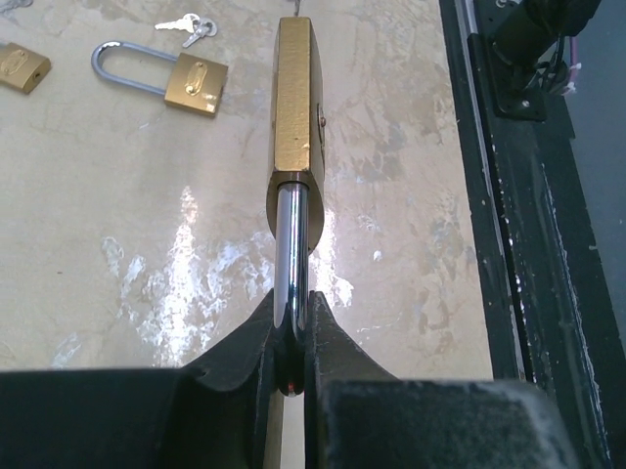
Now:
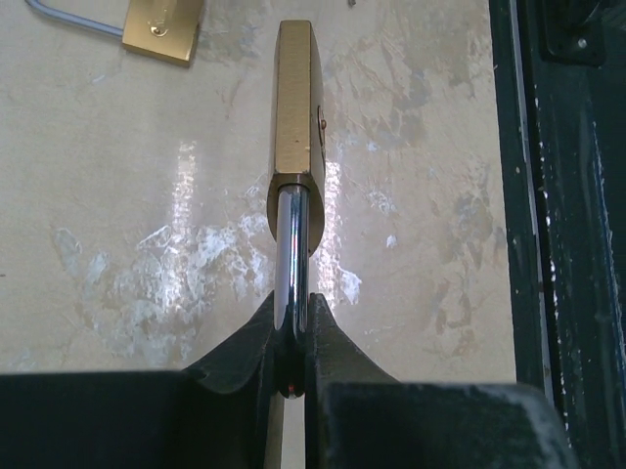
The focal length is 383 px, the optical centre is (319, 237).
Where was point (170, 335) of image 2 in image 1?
[192, 326]
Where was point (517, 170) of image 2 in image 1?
[483, 202]
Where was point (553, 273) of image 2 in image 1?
[518, 285]
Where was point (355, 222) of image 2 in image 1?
[347, 239]
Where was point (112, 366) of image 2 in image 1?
[143, 351]
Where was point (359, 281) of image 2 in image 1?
[351, 287]
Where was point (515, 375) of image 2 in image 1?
[492, 373]
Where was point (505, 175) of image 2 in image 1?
[471, 205]
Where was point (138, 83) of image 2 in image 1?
[174, 129]
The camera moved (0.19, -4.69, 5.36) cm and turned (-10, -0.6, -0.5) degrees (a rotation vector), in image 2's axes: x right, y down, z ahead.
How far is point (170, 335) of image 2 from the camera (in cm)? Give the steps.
Match in image 1: (192, 326)
Lens distortion: small
Without the rotation = (192, 326) rotated by (10, 0.6, 0.5) degrees = (199, 256)
Disparity in y = 256 − 335 = -79 px
Pixels from centre = 256 − 237 = 19 px
Depth = (focal length × move down − pixels from centre × move ahead) / disparity = (383 × (-4.69) − 19 × 5.36) / (-79) = (-1796.27 − 101.84) / (-79) = -1898.11 / (-79) = 24.0 cm
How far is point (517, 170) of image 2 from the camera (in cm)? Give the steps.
Match in image 1: (483, 202)
Lens distortion: small
Without the rotation = (483, 202) rotated by (10, 0.6, 0.5) degrees = (494, 134)
Disparity in y = 134 − 170 = -36 px
Pixels from centre = 134 − 237 = -103 px
Depth = (focal length × move down − pixels from centre × move ahead) / disparity = (383 × (-4.69) − (-103) × 5.36) / (-36) = (-1796.27 − (-552.08)) / (-36) = -1244.19 / (-36) = 34.6 cm
